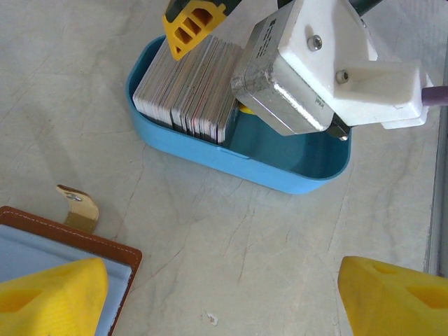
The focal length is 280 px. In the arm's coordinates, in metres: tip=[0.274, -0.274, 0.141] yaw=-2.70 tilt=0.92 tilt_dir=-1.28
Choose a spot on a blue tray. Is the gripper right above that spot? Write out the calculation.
Blue tray: pixel (280, 183)
Spot straight below the gripper: (187, 288)
Offset right in the picture ≈ 0.070 m
Offset up in the picture ≈ 0.080 m
Picture right, in the arm's axes = (cos(yaw), sin(yaw)) = (cos(-2.70), sin(-2.70)) = (-0.904, -0.427)
Picture up, in the arm's axes = (-sin(yaw), cos(yaw)) = (0.427, -0.904)
Move = offset right · picture right + offset up · picture up = 0.070 · (-0.904, -0.427) + 0.080 · (0.427, -0.904) = (-0.029, -0.102) m
Goal = tip + move = (0.274, -0.274) + (-0.029, -0.102) = (0.245, -0.376) m
Distance to move = √((-0.029)² + (-0.102)²) = 0.106 m
Lined up (within 0.02 m)? 0.106 ≥ 0.02, so no
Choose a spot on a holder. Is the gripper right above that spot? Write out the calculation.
Holder: pixel (42, 245)
Spot straight below the gripper: (187, 288)
Offset right in the picture ≈ -0.101 m
Offset up in the picture ≈ 0.026 m
Picture right, in the arm's axes = (cos(yaw), sin(yaw)) = (cos(-2.70), sin(-2.70)) = (-0.904, -0.427)
Picture up, in the arm's axes = (-sin(yaw), cos(yaw)) = (0.427, -0.904)
Move = offset right · picture right + offset up · picture up = -0.101 · (-0.904, -0.427) + 0.026 · (0.427, -0.904) = (0.102, 0.020) m
Goal = tip + move = (0.274, -0.274) + (0.102, 0.020) = (0.376, -0.254) m
Distance to move = √(0.102² + 0.020²) = 0.104 m
Lined up (within 0.02 m)? 0.104 ≥ 0.02, so no
